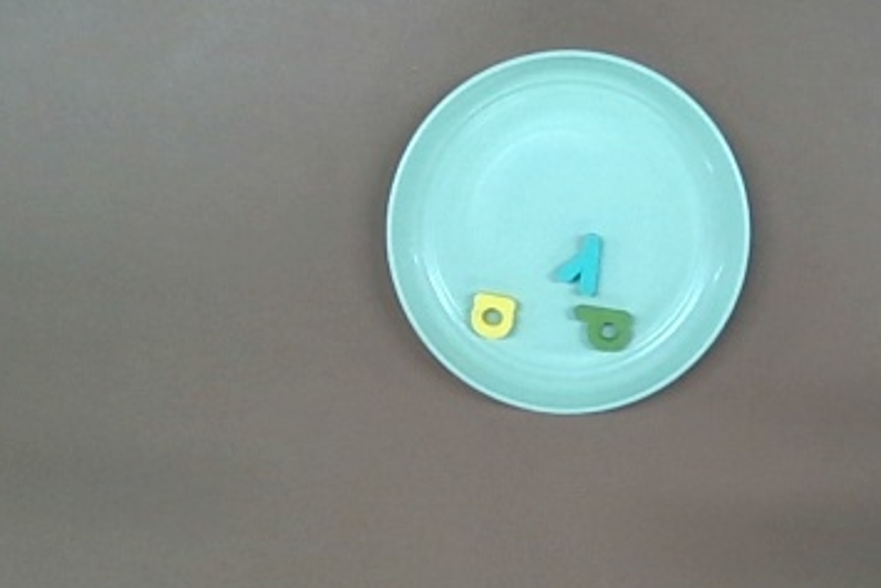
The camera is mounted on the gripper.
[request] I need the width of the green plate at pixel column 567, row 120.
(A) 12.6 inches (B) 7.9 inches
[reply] (B) 7.9 inches
